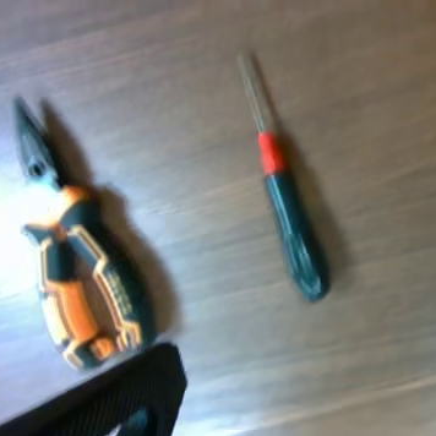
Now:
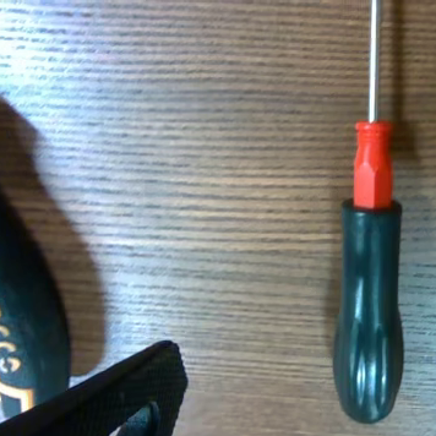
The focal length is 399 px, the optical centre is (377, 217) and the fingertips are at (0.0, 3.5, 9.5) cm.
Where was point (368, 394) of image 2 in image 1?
[303, 275]
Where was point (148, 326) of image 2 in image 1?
[193, 289]
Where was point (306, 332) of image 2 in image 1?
[275, 265]
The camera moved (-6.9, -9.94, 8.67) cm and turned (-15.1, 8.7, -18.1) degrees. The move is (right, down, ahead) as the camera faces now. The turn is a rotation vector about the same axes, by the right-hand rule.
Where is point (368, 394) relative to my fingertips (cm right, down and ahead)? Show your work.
Same point in image 1: (303, 275)
Lens distortion: small
With the camera's turn undone = (303, 275) rotated by (15.1, -8.7, 18.1) degrees = (240, 134)
Disparity in y = 134 - 394 = -260 px
Pixels from centre = 134 - 217 = -83 px
Depth = (focal length · move down - pixels from centre · move ahead) / disparity = (399 · (-9.94) - (-83) · 8.67) / (-260) = (-3966.06 - (-719.61)) / (-260) = -3246.45 / (-260) = 12.5 cm
Right of the camera = (x - centre x) · depth / focal length = (368 - 377) · 12.5 / 399 = -0.3 cm
Down from the camera = (y - centre y) · depth / focal length = (394 - 217) · 12.5 / 399 = 5.5 cm
From the fingertips = (right, down, depth) - fingertips = (-0.3, 5.5, 12.5) - (0.0, 3.5, 9.5) = (-0.3, 2.0, 3.0) cm
Between the fingers? no
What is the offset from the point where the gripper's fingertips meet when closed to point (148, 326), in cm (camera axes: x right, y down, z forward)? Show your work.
Same point in image 1: (193, 289)
Lens distortion: small
With the camera's turn undone = (193, 289) rotated by (15.1, -8.7, 18.1) degrees = (115, 109)
Disparity in y = 109 - 326 = -217 px
Pixels from centre = 109 - 217 = -108 px
Depth = (focal length · move down - pixels from centre · move ahead) / disparity = (399 · (-9.94) - (-108) · 8.67) / (-217) = (-3966.06 - (-936.36)) / (-217) = -3029.7 / (-217) = 14.0 cm
Right of the camera = (x - centre x) · depth / focal length = (148 - 377) · 14.0 / 399 = -8.0 cm
Down from the camera = (y - centre y) · depth / focal length = (326 - 217) · 14.0 / 399 = 3.8 cm
From the fingertips = (right, down, depth) - fingertips = (-8.0, 3.8, 14.0) - (0.0, 3.5, 9.5) = (-8.0, 0.3, 4.5) cm
Between the fingers? no
